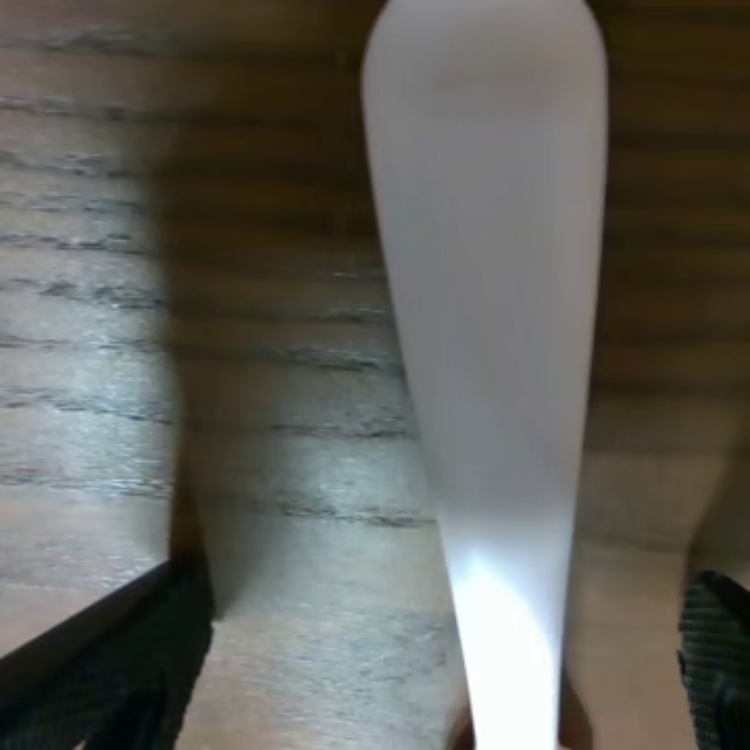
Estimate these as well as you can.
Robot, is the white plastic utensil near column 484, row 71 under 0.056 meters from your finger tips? no
